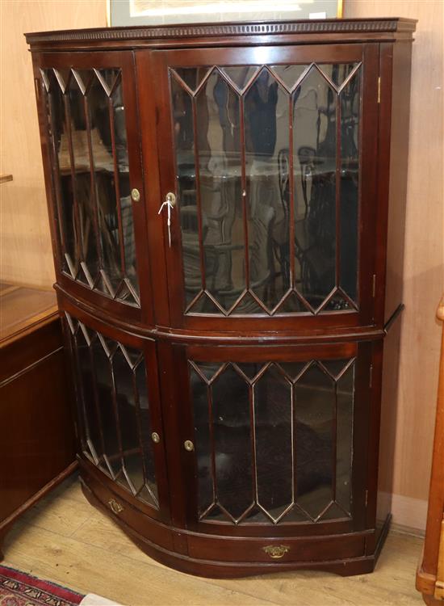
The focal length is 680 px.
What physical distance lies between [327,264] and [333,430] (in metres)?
0.44

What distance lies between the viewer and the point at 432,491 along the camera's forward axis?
1.68 m

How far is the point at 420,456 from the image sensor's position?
2014 mm

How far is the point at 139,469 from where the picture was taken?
6.37ft

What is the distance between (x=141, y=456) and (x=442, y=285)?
3.11ft

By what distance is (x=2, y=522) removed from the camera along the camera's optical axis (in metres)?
2.01

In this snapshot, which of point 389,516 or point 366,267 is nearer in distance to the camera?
point 366,267

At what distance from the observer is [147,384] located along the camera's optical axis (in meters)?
1.79

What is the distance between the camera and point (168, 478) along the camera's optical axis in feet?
6.07

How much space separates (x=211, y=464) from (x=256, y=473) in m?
0.12

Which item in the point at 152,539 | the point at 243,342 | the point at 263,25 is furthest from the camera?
the point at 152,539

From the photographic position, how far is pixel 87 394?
205 cm

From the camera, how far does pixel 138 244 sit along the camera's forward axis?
5.41 ft

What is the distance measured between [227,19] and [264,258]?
0.66 meters

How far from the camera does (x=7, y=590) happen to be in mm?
1909

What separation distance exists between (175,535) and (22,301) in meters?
0.91

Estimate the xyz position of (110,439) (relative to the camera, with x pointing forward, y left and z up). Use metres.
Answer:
(2.01, 0.33, -0.40)

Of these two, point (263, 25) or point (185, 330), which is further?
point (185, 330)

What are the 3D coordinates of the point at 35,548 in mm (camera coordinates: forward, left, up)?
(2070, 563, -742)

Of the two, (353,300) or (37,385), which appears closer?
(353,300)

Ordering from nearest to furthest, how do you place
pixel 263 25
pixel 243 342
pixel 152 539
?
1. pixel 263 25
2. pixel 243 342
3. pixel 152 539

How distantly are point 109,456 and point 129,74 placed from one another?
3.60ft

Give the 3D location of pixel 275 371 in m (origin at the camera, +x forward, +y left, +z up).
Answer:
(1.67, -0.13, -0.17)
